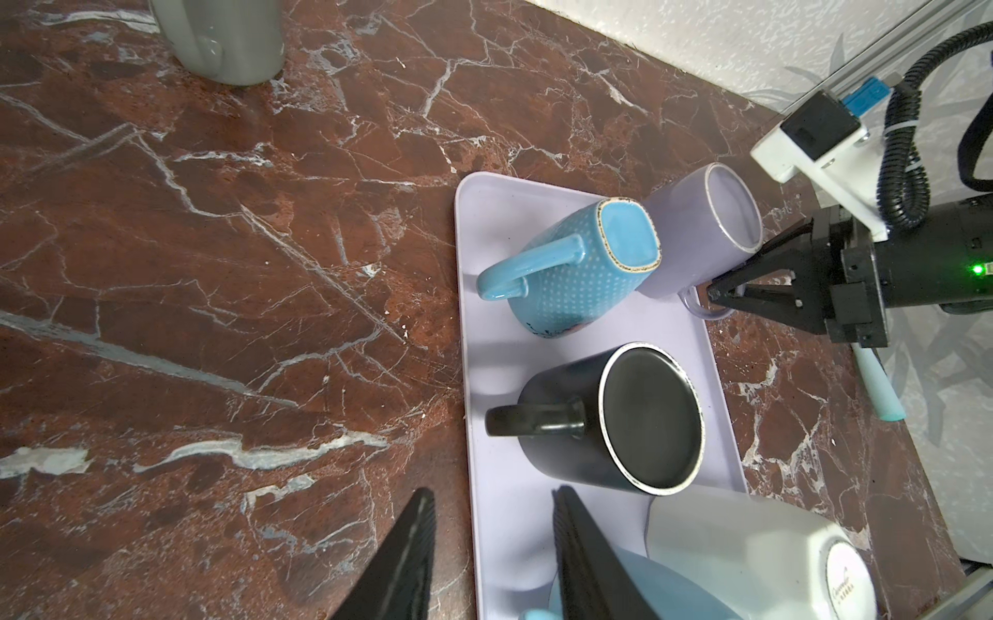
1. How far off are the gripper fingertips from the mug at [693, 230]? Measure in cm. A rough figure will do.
26 centimetres.
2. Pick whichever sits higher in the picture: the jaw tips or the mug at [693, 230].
The mug at [693, 230].
